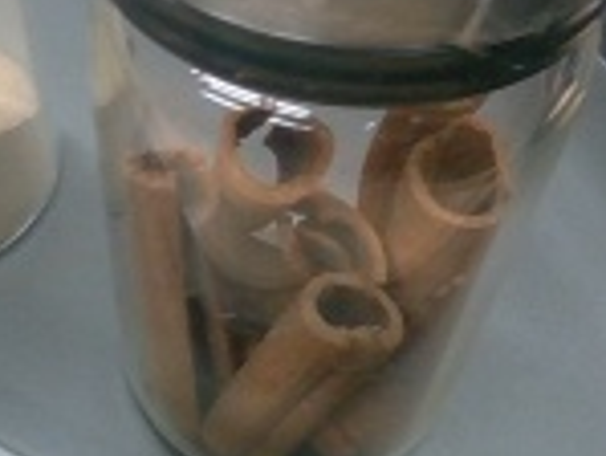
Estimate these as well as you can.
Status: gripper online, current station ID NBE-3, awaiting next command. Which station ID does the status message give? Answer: The status message gives the station ID as NBE-3.
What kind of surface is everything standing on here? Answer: A plain grey-blue surface
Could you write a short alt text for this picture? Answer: A clear jar holding several brown, hollow rolled sticks that look like cinnamon.
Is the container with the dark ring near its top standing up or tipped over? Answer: Standing upright
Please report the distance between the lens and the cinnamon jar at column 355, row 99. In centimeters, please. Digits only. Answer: 8.8
